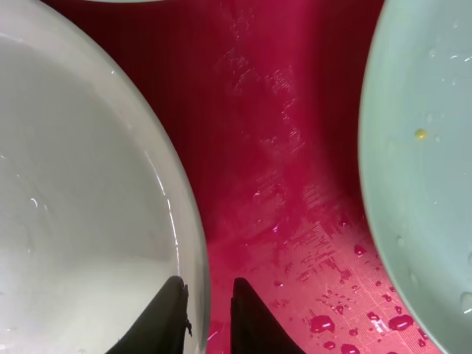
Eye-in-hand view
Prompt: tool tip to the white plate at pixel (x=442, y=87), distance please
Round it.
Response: 9 centimetres

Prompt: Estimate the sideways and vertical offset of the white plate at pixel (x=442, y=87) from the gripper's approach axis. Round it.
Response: right by 7 centimetres, up by 6 centimetres

